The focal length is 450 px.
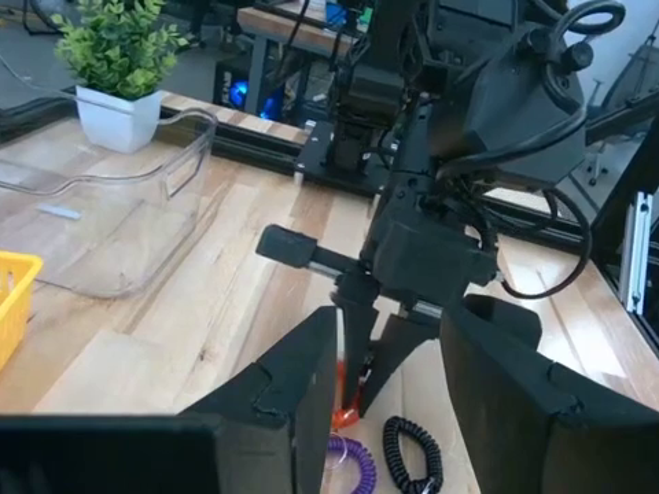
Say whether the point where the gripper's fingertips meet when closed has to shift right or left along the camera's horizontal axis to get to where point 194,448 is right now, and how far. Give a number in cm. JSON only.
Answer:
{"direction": "left", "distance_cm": 2.7}

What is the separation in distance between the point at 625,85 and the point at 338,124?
3.80m

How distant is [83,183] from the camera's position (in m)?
0.28

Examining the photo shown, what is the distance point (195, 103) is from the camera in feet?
2.35

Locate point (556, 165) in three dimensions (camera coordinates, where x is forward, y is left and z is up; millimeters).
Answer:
(200, -105, 38)

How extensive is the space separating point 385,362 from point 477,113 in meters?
0.16

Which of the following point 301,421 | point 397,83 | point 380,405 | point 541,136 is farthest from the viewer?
point 397,83

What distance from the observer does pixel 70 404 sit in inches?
10.39

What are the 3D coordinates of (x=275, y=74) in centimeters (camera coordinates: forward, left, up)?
(202.7, 24.2, 77.9)

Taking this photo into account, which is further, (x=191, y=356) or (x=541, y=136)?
(x=191, y=356)

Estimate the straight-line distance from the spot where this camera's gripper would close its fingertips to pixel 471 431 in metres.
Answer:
0.03

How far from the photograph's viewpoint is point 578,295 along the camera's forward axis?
50.1 centimetres

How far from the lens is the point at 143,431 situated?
0.04 metres

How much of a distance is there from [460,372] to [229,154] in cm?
53.8

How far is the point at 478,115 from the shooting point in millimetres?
198

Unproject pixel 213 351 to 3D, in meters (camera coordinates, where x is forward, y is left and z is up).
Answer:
(0.318, 0.082, -0.074)

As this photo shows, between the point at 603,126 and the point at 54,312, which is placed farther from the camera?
the point at 603,126

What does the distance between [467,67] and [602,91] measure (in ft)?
13.13

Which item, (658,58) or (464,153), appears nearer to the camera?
(464,153)

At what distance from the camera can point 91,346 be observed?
29.9cm

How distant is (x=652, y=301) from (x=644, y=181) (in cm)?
18.4

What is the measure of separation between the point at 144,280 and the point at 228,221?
4.88 inches

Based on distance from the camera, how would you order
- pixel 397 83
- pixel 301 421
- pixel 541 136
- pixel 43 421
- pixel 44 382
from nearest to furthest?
pixel 43 421, pixel 301 421, pixel 541 136, pixel 44 382, pixel 397 83

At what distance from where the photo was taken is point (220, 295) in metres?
0.37

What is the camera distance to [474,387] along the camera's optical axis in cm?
8.4

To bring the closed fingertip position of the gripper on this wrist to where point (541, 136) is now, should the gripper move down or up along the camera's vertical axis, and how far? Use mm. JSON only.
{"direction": "up", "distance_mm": 70}

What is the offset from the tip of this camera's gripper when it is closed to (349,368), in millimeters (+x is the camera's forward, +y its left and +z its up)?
(172, 3, -57)
